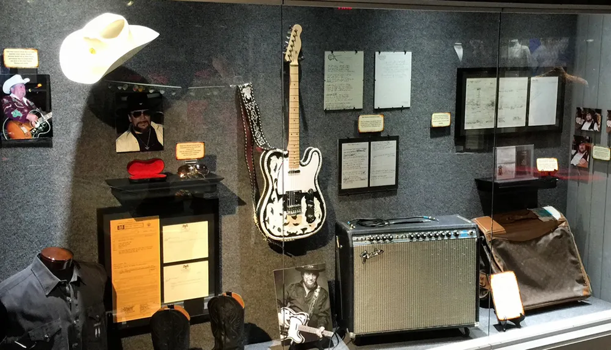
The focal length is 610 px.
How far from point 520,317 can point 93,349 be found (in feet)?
5.92

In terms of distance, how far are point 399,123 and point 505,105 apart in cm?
53

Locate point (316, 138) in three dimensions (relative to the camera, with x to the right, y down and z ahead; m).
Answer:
(0.04, -0.14, 2.40)

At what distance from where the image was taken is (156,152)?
214 centimetres

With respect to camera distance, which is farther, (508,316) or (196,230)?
(508,316)

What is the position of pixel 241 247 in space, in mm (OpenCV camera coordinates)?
(-244, 275, 2330)

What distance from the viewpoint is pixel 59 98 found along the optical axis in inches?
79.1

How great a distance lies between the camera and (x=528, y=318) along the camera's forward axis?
9.12 feet

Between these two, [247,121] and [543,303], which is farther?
[543,303]

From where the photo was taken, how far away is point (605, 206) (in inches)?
117

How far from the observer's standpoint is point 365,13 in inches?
94.3

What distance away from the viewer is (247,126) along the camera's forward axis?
2.26 meters

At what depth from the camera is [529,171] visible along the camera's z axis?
2803 mm

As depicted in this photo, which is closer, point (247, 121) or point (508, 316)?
point (247, 121)

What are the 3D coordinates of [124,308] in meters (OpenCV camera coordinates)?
(-0.64, 0.47, 2.16)

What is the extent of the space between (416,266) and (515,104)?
86 cm

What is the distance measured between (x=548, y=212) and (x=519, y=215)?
175 mm

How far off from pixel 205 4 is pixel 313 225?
94 cm

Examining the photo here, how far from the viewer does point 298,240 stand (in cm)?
243

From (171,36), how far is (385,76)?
0.87 m

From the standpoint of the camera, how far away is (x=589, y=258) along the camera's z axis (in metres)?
2.93
